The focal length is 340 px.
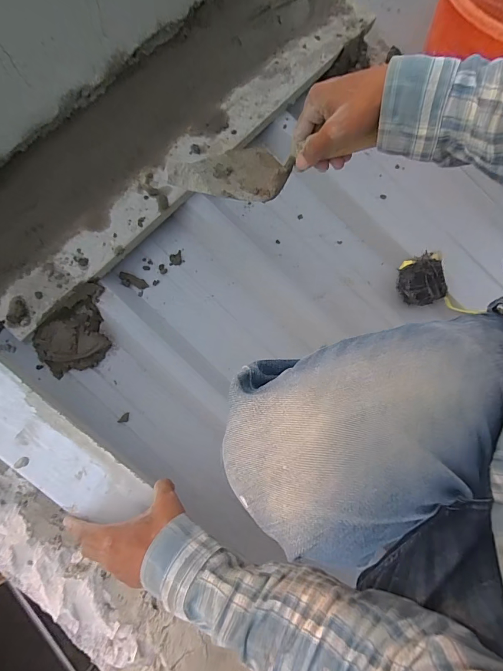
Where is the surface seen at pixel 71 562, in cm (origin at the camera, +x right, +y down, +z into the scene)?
(-23.2, 29.5, 44.9)

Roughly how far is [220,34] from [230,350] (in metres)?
0.525

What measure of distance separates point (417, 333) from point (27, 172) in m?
0.581

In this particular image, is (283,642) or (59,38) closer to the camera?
(283,642)

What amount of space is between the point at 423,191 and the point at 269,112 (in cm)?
31.4

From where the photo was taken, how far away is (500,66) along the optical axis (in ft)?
0.986

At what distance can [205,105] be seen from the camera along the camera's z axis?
1.906 ft

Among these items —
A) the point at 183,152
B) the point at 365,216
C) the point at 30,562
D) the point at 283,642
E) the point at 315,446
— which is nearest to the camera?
the point at 315,446

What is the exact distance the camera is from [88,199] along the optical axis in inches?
20.88

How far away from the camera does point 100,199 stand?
21.00 inches

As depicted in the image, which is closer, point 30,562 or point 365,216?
point 30,562

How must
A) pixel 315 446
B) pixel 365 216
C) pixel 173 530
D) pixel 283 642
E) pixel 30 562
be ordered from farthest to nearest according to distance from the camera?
pixel 365 216 → pixel 30 562 → pixel 173 530 → pixel 283 642 → pixel 315 446

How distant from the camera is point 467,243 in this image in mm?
654

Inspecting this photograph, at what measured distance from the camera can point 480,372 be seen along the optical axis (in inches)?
9.80

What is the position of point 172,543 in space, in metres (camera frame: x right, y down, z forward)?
(-0.077, 0.205, 0.337)

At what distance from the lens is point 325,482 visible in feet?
0.558

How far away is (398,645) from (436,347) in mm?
226

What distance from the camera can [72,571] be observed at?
0.446 metres

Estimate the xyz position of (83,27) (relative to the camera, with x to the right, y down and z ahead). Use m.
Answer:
(-0.218, -0.400, 0.464)

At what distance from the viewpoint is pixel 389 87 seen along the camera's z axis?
31.9cm

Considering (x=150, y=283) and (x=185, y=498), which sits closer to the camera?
(x=185, y=498)

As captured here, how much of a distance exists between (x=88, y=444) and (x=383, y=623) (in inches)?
13.52

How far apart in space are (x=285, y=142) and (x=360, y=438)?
59.7 centimetres
